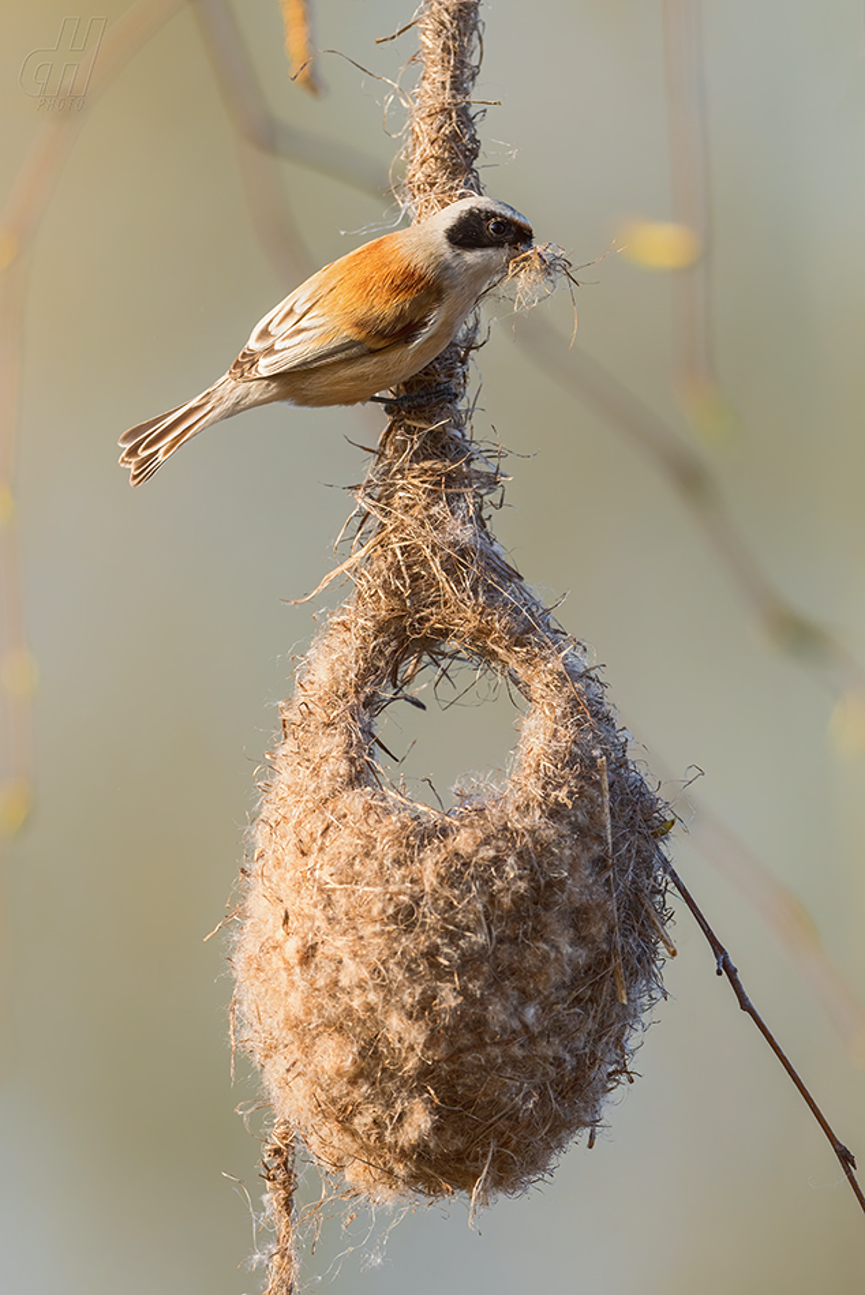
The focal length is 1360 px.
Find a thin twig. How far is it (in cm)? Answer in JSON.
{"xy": [767, 1033], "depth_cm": 29.0}
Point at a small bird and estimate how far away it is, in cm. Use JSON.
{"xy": [354, 323], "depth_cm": 29.3}
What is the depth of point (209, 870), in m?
0.39
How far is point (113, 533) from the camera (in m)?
0.38
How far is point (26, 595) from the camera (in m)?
0.38
